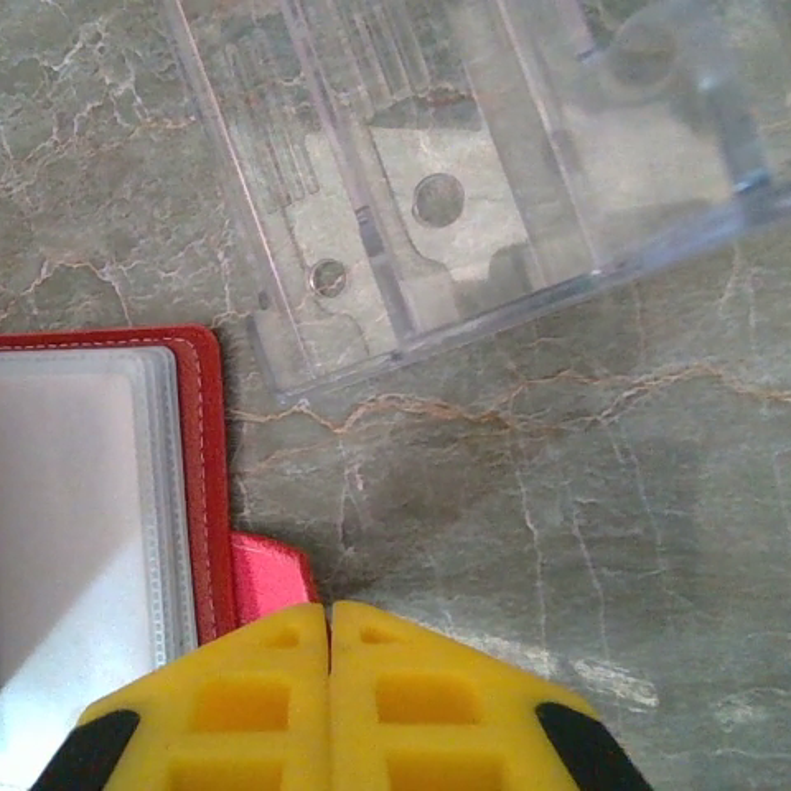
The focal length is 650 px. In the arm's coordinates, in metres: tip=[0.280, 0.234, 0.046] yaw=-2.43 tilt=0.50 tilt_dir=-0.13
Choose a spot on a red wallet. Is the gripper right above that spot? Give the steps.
Red wallet: pixel (244, 575)
Where the gripper would land: (385, 565)
Error right in the image ≈ -0.027 m
Error up in the image ≈ -0.003 m
Image right, in the arm's axes = (cos(yaw), sin(yaw)) = (cos(-2.43), sin(-2.43)) = (-0.757, -0.653)
Image up, in the arm's axes = (-sin(yaw), cos(yaw)) = (0.653, -0.757)
Move = error right * image right + error up * image up = -0.027 * (-0.757, -0.653) + (-0.003) * (0.653, -0.757) = (0.018, 0.020) m
Goal = tip + move = (0.280, 0.234) + (0.018, 0.020) = (0.298, 0.254) m
Length of the move = sqrt(0.018^2 + 0.020^2) = 0.027 m
Lined up (within 0.02 m)? 0.027 >= 0.02, so no
